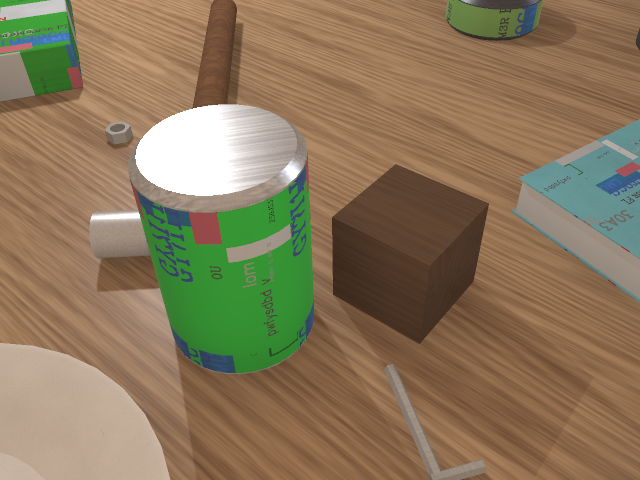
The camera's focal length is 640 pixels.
The 3D distance between the nut at (118,132) and the can at (229,233) comes to 9.9 inches.
In the real scene, the surface at (341,474) and the surface at (587,168) are separated by 9.4 inches, point to point.
The distance from the camera to the surface at (341,474) is 10.7 inches.
The camera is separated from the nut at (118,132) by 18.1 inches.
The hex key at (422,437) appears at a camera distance of 11.0 inches.
